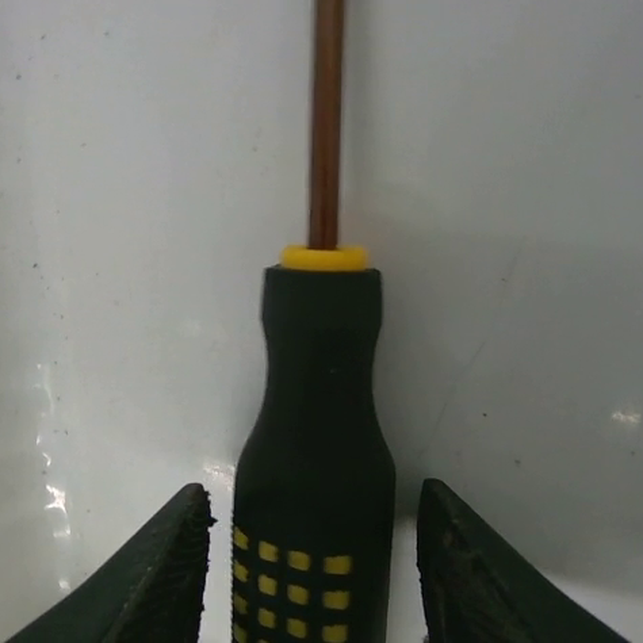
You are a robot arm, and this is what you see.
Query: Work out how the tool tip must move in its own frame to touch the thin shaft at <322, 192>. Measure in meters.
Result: right by 0.001 metres, up by 0.053 metres and forward by 0.020 metres
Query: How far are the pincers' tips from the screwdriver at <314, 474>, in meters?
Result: 0.018 metres
